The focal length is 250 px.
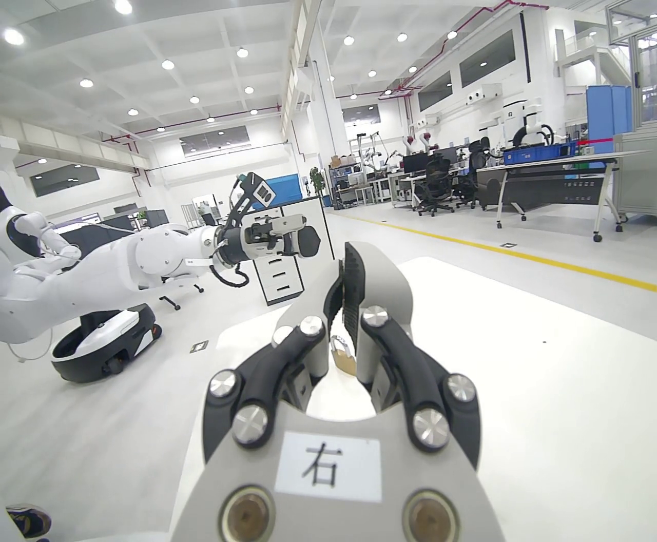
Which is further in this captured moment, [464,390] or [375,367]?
[375,367]

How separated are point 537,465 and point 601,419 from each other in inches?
3.62

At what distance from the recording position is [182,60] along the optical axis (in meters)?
4.33

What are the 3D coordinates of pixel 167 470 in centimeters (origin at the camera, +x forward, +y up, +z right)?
(106.0, -100.3, -82.5)

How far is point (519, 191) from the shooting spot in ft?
10.01

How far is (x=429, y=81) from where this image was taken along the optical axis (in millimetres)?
6637

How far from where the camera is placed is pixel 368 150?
6.51 metres

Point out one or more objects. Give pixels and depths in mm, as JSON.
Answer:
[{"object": "lock", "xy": [344, 356], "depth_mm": 392}]

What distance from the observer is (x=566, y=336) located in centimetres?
34.9

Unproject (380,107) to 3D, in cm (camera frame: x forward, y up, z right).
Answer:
(703.1, 443.8, 120.4)

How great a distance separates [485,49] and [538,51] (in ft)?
4.12

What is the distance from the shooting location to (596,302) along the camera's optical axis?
1445 mm

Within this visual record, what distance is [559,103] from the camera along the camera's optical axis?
4561 mm

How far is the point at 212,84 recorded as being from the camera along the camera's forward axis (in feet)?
17.27

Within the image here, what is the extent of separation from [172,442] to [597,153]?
150.87 inches

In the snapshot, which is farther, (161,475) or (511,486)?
(161,475)

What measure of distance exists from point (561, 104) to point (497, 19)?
219.5cm
